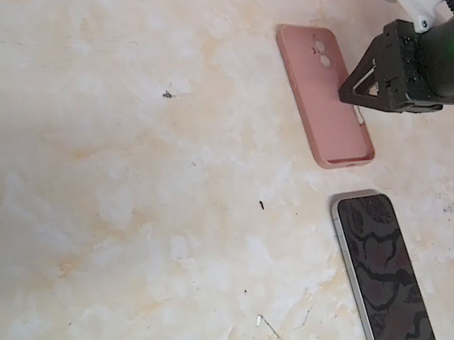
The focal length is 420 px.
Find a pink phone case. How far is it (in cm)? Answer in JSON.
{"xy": [337, 132], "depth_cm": 41.9}
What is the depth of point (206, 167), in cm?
33.6
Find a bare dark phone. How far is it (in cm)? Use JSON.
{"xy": [394, 315], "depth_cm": 35.8}
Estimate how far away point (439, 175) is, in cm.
47.4
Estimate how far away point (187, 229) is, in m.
0.308
